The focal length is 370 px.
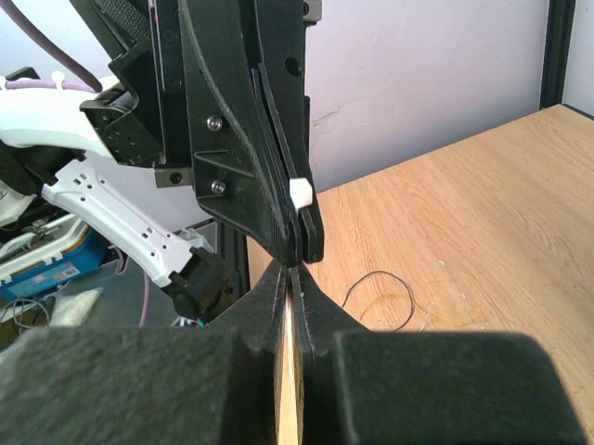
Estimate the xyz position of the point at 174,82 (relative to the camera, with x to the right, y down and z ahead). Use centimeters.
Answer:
(-5.6, -6.4, 16.3)

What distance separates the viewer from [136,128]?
258 millimetres

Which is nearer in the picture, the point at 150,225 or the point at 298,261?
the point at 298,261

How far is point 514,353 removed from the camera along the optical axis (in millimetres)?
32

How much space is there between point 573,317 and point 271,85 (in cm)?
48.2

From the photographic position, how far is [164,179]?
0.185 metres

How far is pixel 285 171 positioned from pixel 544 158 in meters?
0.692

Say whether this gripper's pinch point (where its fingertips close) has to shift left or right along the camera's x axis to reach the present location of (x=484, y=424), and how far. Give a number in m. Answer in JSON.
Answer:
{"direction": "right", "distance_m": 0.020}

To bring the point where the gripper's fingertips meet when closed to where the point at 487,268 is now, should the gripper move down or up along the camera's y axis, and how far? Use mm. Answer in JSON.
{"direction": "down", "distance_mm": 45}

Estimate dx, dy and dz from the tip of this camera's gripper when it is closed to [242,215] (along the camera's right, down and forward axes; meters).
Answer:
(-0.018, -0.022, 0.002)

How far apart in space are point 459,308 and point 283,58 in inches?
17.82

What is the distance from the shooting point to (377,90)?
2.449 ft

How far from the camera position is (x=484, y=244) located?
558mm

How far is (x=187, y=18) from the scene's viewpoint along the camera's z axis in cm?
13.4

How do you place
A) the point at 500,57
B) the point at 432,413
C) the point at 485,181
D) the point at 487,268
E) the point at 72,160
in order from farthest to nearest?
the point at 500,57, the point at 485,181, the point at 487,268, the point at 72,160, the point at 432,413

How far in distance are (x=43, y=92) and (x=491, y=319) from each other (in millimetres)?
561

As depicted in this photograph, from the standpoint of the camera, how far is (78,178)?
1.472 ft

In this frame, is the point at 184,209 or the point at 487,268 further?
the point at 184,209

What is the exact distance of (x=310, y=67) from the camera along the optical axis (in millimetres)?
702

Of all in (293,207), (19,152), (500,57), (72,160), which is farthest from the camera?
(500,57)

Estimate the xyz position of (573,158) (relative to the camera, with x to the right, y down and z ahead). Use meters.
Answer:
(0.476, -0.114, 0.626)

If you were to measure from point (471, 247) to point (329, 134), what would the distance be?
38.4 cm

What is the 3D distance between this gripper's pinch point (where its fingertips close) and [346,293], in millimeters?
445

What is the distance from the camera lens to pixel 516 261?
1.699ft

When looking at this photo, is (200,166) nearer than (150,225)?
Yes

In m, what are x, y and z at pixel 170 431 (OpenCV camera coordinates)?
(-0.012, 0.018, 0.032)

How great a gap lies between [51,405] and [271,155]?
10.9 centimetres
